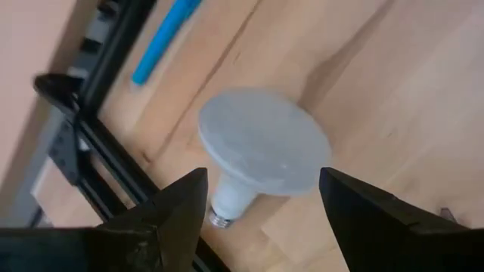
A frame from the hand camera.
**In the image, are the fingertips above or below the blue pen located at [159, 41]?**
below

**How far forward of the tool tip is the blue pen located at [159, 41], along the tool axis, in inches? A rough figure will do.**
6

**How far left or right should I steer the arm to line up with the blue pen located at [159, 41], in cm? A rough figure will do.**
9 left

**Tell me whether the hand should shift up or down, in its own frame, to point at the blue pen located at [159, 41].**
up

